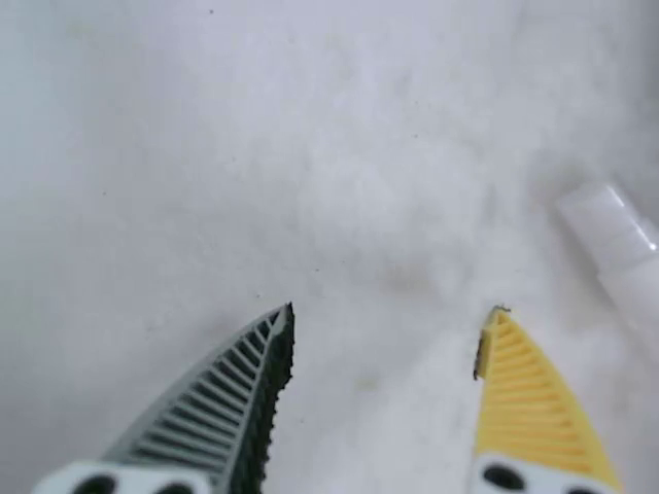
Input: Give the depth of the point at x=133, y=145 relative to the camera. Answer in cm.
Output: About 15.2 centimeters
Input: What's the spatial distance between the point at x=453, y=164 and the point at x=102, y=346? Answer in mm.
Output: About 127 millimeters
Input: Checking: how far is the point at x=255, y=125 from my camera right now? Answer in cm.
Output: About 15.0 centimeters
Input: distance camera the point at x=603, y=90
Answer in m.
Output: About 0.145 meters
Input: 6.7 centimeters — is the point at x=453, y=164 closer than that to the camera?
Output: No
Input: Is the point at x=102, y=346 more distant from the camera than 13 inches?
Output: No
